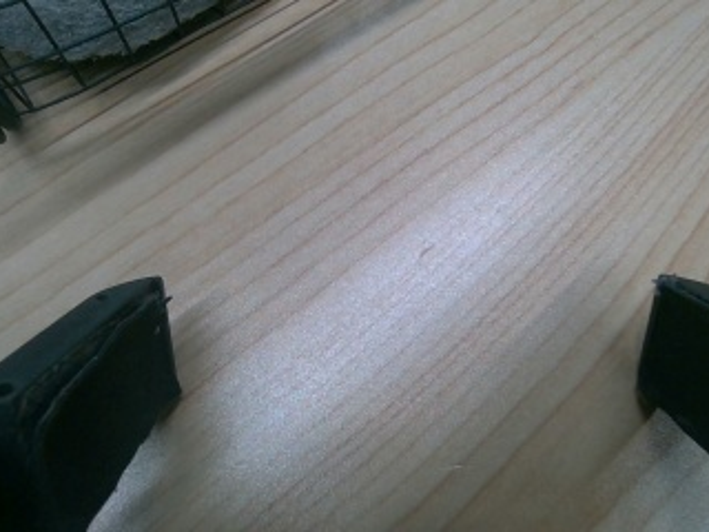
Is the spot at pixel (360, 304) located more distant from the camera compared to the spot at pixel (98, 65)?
No
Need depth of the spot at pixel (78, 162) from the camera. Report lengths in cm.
11.7 centimetres
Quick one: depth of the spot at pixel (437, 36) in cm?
13.2 centimetres
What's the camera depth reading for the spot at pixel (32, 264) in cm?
10.7 centimetres
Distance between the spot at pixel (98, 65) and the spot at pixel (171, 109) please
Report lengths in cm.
2.6 centimetres
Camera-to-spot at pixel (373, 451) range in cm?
9.2 centimetres
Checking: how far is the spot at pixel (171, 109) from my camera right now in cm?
12.3 centimetres
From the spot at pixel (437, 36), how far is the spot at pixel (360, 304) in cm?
8.0 centimetres
